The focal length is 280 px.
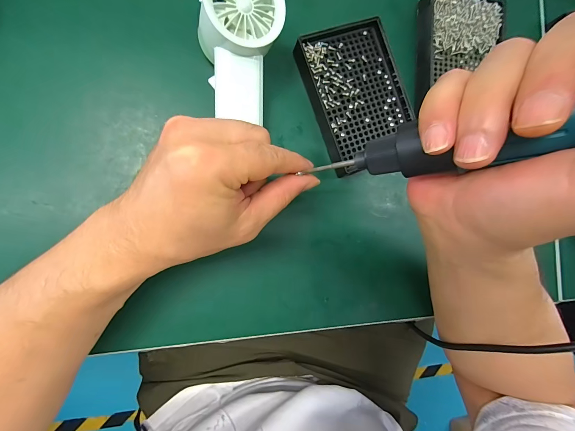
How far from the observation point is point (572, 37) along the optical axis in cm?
10.0

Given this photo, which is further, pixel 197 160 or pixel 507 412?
pixel 507 412

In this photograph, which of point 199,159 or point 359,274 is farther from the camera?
point 359,274

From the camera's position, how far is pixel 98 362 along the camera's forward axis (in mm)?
985

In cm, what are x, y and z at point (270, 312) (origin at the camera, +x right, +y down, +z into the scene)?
(-1.6, 9.6, 27.2)

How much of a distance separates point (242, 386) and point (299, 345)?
9.8 cm

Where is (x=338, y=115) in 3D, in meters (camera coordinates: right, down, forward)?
(0.050, -0.098, 0.271)

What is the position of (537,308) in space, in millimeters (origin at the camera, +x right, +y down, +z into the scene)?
(177, 65, 195)

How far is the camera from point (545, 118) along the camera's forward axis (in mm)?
98

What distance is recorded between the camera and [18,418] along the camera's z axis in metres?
0.181

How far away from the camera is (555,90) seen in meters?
0.097

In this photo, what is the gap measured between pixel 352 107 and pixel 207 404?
0.419 meters

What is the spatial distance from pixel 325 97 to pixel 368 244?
0.154 meters

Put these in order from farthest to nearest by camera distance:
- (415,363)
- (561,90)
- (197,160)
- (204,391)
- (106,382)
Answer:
(106,382), (415,363), (204,391), (197,160), (561,90)

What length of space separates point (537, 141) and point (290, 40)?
0.764 ft

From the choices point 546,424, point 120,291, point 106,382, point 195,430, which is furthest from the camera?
point 106,382

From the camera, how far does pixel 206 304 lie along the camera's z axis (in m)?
0.257

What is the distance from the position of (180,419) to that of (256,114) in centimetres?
40.3

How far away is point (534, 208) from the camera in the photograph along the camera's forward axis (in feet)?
0.366

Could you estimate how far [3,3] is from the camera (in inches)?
9.34

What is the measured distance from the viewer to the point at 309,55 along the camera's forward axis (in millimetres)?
265
